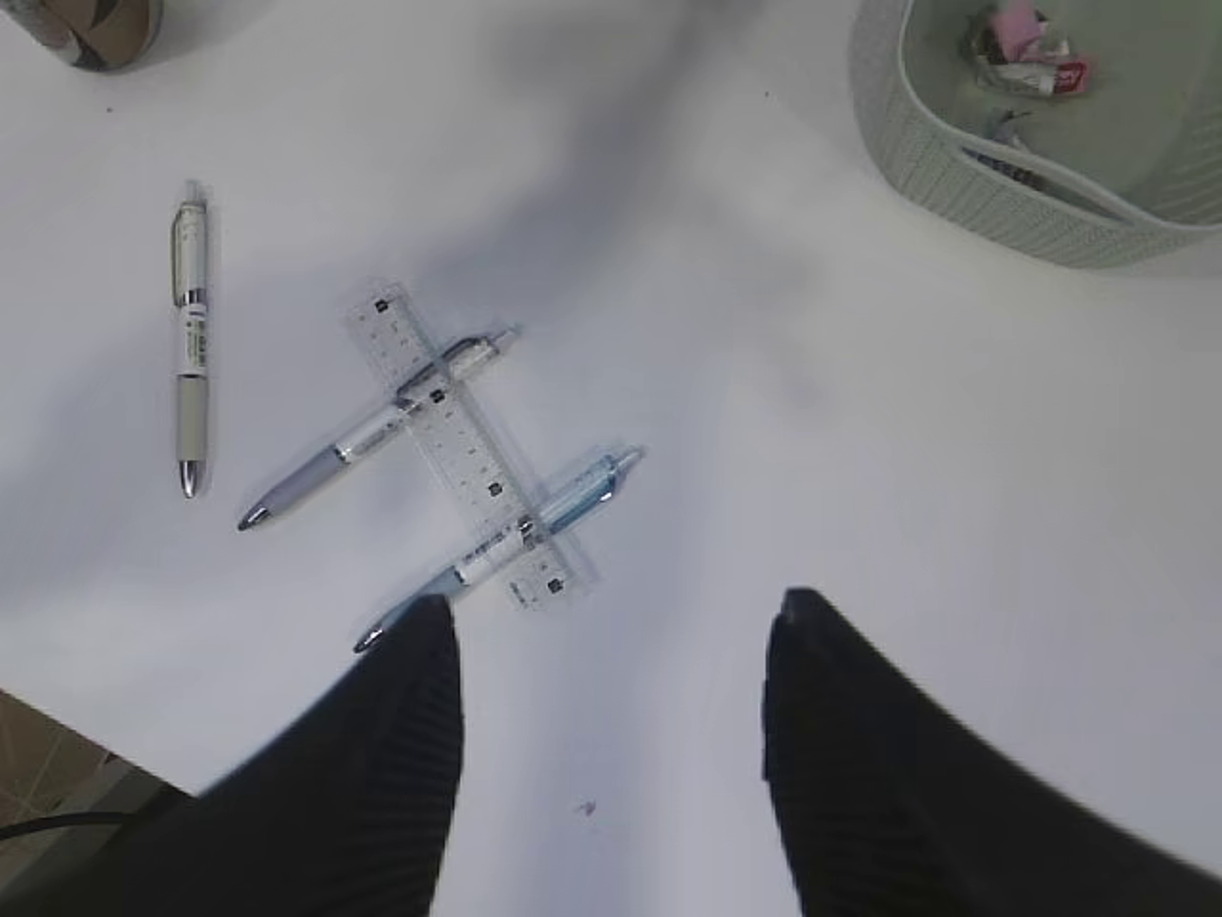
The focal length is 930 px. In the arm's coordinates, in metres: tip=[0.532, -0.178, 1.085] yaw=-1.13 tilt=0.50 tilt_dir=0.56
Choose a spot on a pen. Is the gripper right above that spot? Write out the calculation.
Pen: at (600, 482)
Where the gripper would land: (635, 524)
Offset right in the picture ≈ -0.016 m
Offset up in the picture ≈ 0.018 m
Picture right, in the arm's axes = (cos(yaw), sin(yaw)) = (cos(-1.13), sin(-1.13)) = (0.427, -0.904)
Picture up, in the arm's axes = (-sin(yaw), cos(yaw)) = (0.904, 0.427)
Move = offset right × picture right + offset up × picture up = -0.016 × (0.427, -0.904) + 0.018 × (0.904, 0.427) = (0.009, 0.022) m
Goal = tip + move = (0.532, -0.178) + (0.009, 0.022) = (0.541, -0.156) m
Length of the move = √(0.009² + 0.022²) = 0.024 m
Lined up (within 0.02 m)? 0.024 ≥ 0.02, so no
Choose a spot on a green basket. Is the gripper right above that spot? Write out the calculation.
Green basket: at (1127, 163)
Where the gripper would land: (635, 524)
Offset right in the picture ≈ 0.227 m
Offset up in the picture ≈ 0.165 m
Picture right, in the arm's axes = (cos(yaw), sin(yaw)) = (cos(-1.13), sin(-1.13)) = (0.427, -0.904)
Picture up, in the arm's axes = (-sin(yaw), cos(yaw)) = (0.904, 0.427)
Move = offset right × picture right + offset up × picture up = 0.227 × (0.427, -0.904) + 0.165 × (0.904, 0.427) = (0.246, -0.135) m
Goal = tip + move = (0.532, -0.178) + (0.246, -0.135) = (0.778, -0.313) m
Length of the move = √(0.246² + (-0.135)²) = 0.281 m
Lined up (within 0.02 m)? 0.281 ≥ 0.02, so no
